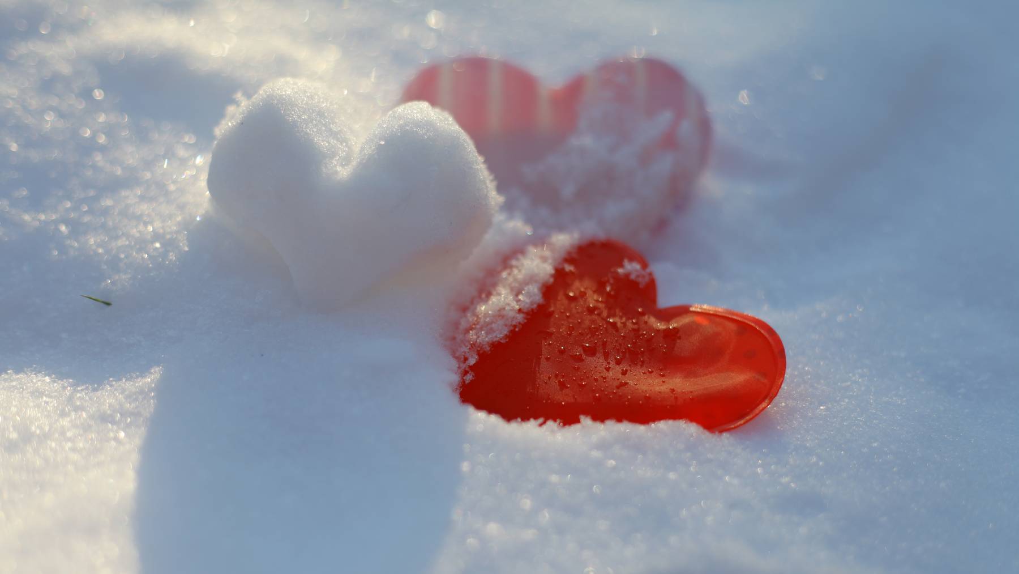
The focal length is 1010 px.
**Give the depth of the pink striped heart located at (580,137) relative to the camera. Measure in cm. Roughly is fine. Digits only.**
33

**If I'm looking through this camera, how far away is the white snow heart located at (351,190)? Measure in cm. Roughly is fine. Digits only.**
27

**I'd like the distance from the camera to the red heart located at (626,354). Measure in cm. Roughly is fine. Digits only.**
28

**Okay, the surface at (226,485) versus the surface at (34,53): which one's closer to the camera?**
surface at (226,485)

**How far away does the surface at (766,79) sit from the point where this was shot? Measure in cm. Roughly is fine. Digits only.**
35

**From the surface at (766,79), how far is the pink striped heart located at (580,137)? Measure in cm. Roughly is fine. Digits only.**
8

**I'd like the distance from the camera to the surface at (396,7). Measure in cm. Roughly is fine. Digits only.**
38

